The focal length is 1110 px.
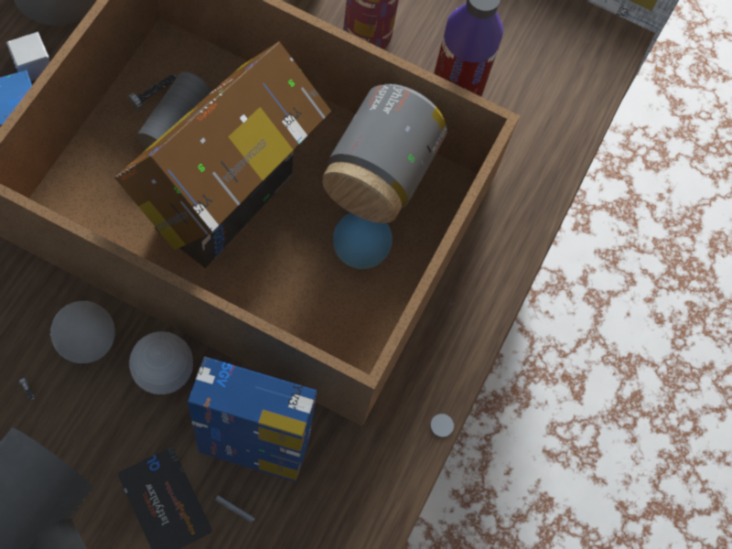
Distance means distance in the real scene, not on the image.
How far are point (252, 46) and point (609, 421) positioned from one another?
1126mm

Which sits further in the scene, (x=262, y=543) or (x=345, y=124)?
(x=345, y=124)

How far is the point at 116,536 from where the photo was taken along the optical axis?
973 mm

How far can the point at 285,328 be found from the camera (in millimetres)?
1057

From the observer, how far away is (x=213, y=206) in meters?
0.932

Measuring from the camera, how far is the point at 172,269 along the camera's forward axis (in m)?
1.070

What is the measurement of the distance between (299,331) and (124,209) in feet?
0.697

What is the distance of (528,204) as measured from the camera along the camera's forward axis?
1134 millimetres

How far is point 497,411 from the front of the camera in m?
1.974

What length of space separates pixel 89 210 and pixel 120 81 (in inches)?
5.86

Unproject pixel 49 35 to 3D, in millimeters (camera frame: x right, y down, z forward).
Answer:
(-330, -250, 1161)

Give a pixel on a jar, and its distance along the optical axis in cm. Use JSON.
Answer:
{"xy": [384, 153], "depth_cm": 98.6}

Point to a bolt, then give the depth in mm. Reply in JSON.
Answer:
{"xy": [149, 92], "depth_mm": 1128}

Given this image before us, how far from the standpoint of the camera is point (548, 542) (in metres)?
1.893

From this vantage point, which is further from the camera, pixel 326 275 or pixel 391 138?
pixel 326 275

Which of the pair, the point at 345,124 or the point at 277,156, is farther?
the point at 345,124

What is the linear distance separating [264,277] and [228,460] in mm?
182

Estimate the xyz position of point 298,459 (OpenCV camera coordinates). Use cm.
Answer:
(-5.6, 15.4, 92.4)

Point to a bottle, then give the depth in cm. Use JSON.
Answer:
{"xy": [470, 45], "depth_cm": 105.8}

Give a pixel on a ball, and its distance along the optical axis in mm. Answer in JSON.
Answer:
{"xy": [161, 362], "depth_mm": 979}

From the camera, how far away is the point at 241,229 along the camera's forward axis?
42.90 inches
